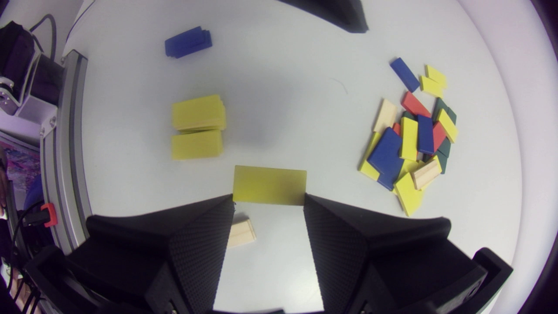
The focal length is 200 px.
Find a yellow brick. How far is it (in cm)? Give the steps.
Location: (266, 186)
Endpoints: (233, 183), (305, 188)
Apparent size = √((305 − 233)² + (188 − 183)²) = 72 px
Actual size ≈ 5.1 cm
Depth = focal length × actual size / apparent size = 200 × 5.1 / 72 = 14.2 cm
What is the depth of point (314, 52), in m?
0.188
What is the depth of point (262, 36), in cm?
18.9
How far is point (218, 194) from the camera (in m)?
0.166
